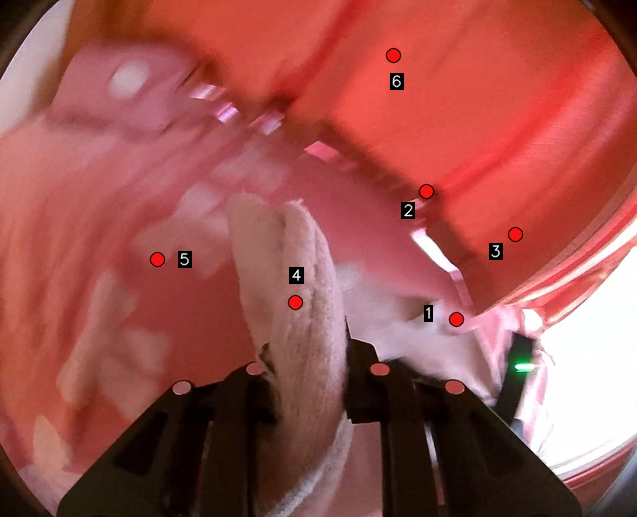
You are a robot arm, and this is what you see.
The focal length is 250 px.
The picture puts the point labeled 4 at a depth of 9.1 cm.
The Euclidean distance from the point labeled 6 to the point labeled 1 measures 44.6 cm.
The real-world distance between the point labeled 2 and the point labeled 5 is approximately 50.4 cm.
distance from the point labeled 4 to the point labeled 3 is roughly 53.5 cm
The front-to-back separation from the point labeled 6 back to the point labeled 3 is 15.2 cm.
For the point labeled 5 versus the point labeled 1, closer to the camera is the point labeled 5.
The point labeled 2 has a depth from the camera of 48.3 cm.
